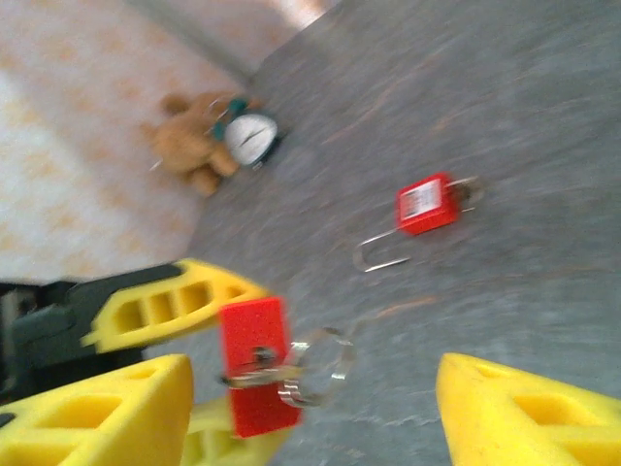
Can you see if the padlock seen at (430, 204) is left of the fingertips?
no
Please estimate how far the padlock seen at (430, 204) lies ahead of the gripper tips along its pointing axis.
approx. 21.0 cm
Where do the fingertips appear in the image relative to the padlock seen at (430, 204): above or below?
below
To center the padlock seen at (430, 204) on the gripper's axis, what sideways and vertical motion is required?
right: 9.1 cm, then down: 4.0 cm
